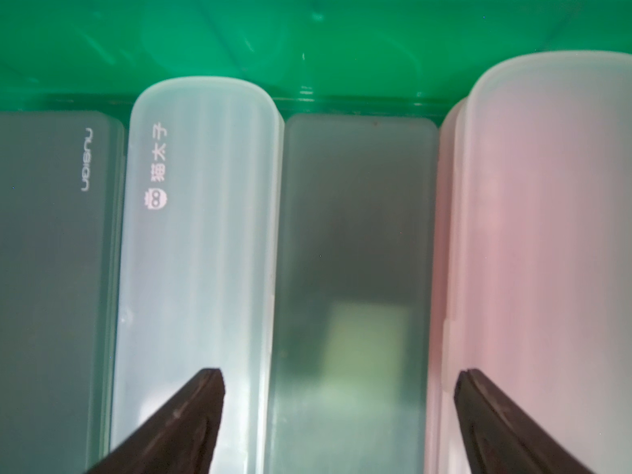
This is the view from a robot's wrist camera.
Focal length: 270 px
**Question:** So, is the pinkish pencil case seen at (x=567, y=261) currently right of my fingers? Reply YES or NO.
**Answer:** YES.

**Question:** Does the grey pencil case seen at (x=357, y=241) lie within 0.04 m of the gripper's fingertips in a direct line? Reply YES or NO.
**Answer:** NO.

